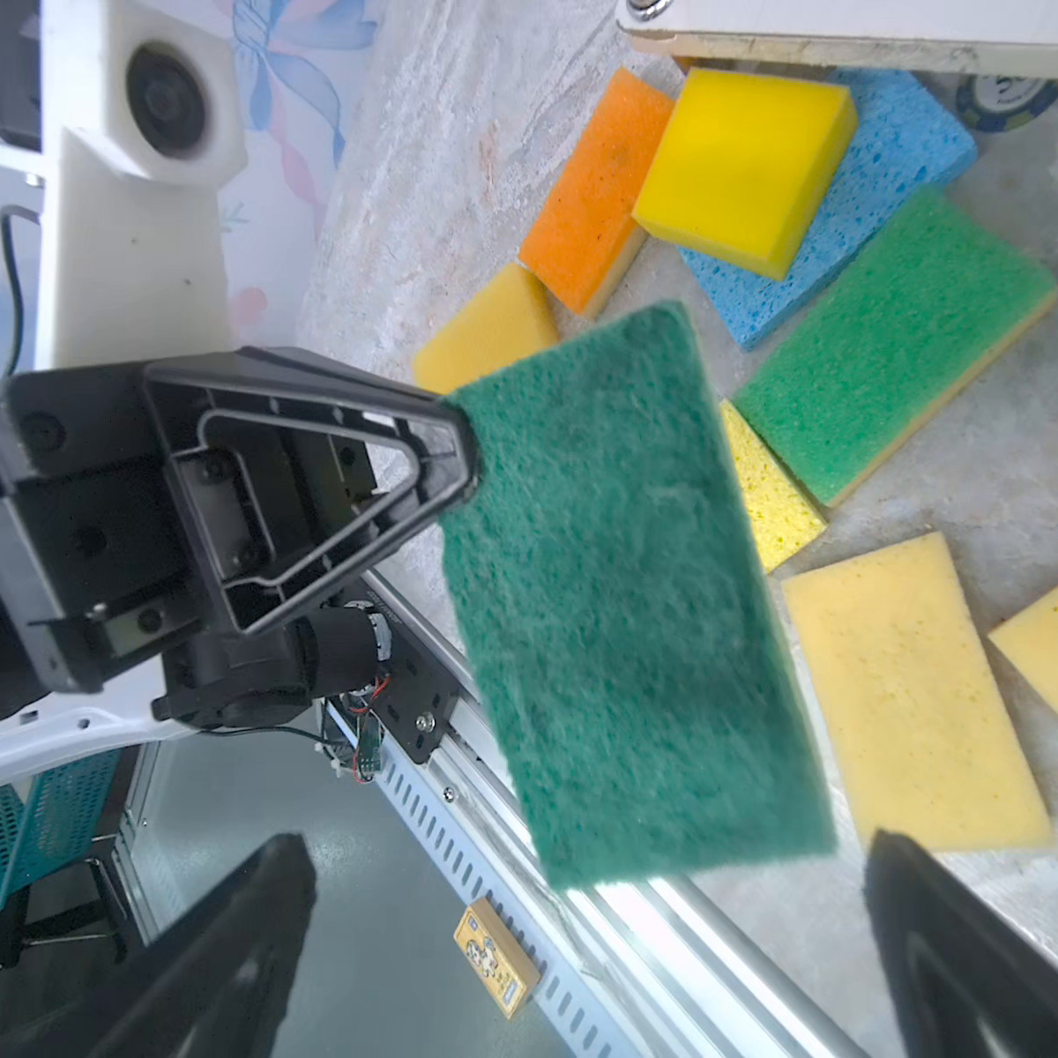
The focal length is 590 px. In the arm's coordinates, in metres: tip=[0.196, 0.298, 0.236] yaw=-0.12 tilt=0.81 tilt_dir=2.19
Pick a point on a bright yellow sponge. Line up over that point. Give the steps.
Bright yellow sponge: at (743, 165)
Spot straight below the gripper: (706, 784)
Gap right in the image: about -0.030 m, ignoring height (the point only appears right of the landing spot because of the viewpoint)
Gap up in the image: about 0.227 m
Image right, in the arm's axes = (cos(yaw), sin(yaw)) = (cos(-0.12), sin(-0.12)) = (0.993, -0.120)
Image up, in the arm's axes = (-sin(yaw), cos(yaw)) = (0.120, 0.993)
Move = gap right * image right + gap up * image up = -0.030 * (0.993, -0.120) + 0.227 * (0.120, 0.993) = (-0.003, 0.229) m
Goal = tip + move = (0.196, 0.298) + (-0.003, 0.229) = (0.193, 0.527) m
Length of the move = sqrt((-0.003)^2 + 0.229^2) = 0.229 m
Lined up already (within 0.02 m)? 0.229 >= 0.02, so no
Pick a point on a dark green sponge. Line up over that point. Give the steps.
Dark green sponge: at (610, 596)
Spot straight below the gripper: (706, 784)
Gap right in the image: about -0.013 m
Gap up in the image: about 0.040 m
Image right, in the arm's axes = (cos(yaw), sin(yaw)) = (cos(-0.12), sin(-0.12)) = (0.993, -0.120)
Image up, in the arm's axes = (-sin(yaw), cos(yaw)) = (0.120, 0.993)
Move = gap right * image right + gap up * image up = -0.013 * (0.993, -0.120) + 0.040 * (0.120, 0.993) = (-0.008, 0.041) m
Goal = tip + move = (0.196, 0.298) + (-0.008, 0.041) = (0.188, 0.339) m
Length of the move = sqrt((-0.008)^2 + 0.041^2) = 0.042 m
Lined up already (within 0.02 m)? 0.042 >= 0.02, so no
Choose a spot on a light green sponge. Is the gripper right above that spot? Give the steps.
Light green sponge: at (896, 348)
Spot straight below the gripper: (706, 784)
Gap right in the image: about 0.027 m
Gap up in the image: about 0.138 m
Image right, in the arm's axes = (cos(yaw), sin(yaw)) = (cos(-0.12), sin(-0.12)) = (0.993, -0.120)
Image up, in the arm's axes = (-sin(yaw), cos(yaw)) = (0.120, 0.993)
Move = gap right * image right + gap up * image up = 0.027 * (0.993, -0.120) + 0.138 * (0.120, 0.993) = (0.043, 0.134) m
Goal = tip + move = (0.196, 0.298) + (0.043, 0.134) = (0.239, 0.432) m
Length of the move = sqrt(0.043^2 + 0.134^2) = 0.141 m
Lined up (within 0.02 m)? 0.141 >= 0.02, so no
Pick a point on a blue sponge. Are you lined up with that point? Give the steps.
Blue sponge: at (885, 155)
Spot straight below the gripper: (706, 784)
Gap right in the image: about 0.027 m
Gap up in the image: about 0.223 m
Image right, in the arm's axes = (cos(yaw), sin(yaw)) = (cos(-0.12), sin(-0.12)) = (0.993, -0.120)
Image up, in the arm's axes = (-sin(yaw), cos(yaw)) = (0.120, 0.993)
Move = gap right * image right + gap up * image up = 0.027 * (0.993, -0.120) + 0.223 * (0.120, 0.993) = (0.054, 0.218) m
Goal = tip + move = (0.196, 0.298) + (0.054, 0.218) = (0.250, 0.516) m
Length of the move = sqrt(0.054^2 + 0.218^2) = 0.225 m
Lined up (within 0.02 m)? 0.225 >= 0.02, so no
